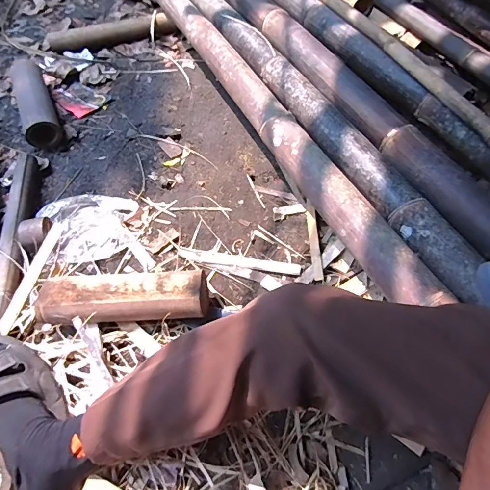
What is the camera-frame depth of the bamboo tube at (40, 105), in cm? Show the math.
Edges: (17, 59), (50, 151)
Physical size across the view ≈ 27.0 cm
Size in pixels = √((50 - 17)² + (151 - 59)²) = 98 px
Focal length ≈ 370 px
Distance from the camera = focal length × physical size / size in pixels = 370 × 27.0 / 98 = 101.9 cm
